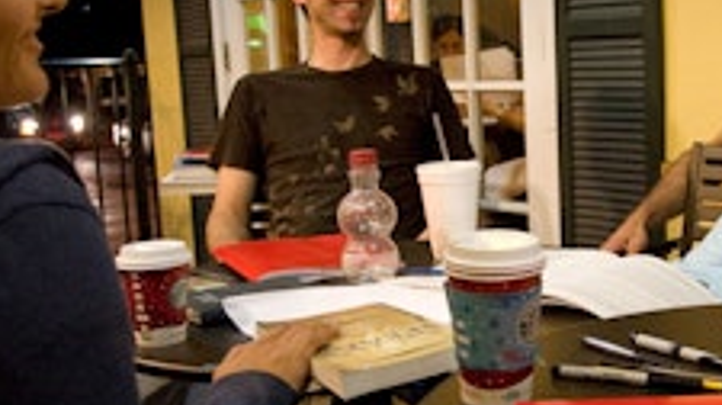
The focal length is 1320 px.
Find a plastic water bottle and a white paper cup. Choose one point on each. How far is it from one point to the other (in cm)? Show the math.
Plastic water bottle: pixel (367, 223), depth ≈ 151.5 cm
White paper cup: pixel (495, 313), depth ≈ 94.2 cm
Gap in the image plane ≈ 18.4 cm
Depth gap = 151.5 - 94.2 = 57.3 cm
Straight-line distance = sqrt(gap in the image plane^2 + depth gap^2) = sqrt(18.4^2 + 57.3^2) = 60.2 cm
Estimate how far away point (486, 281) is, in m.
0.920
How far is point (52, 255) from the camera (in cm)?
73.2
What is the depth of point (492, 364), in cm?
96.4
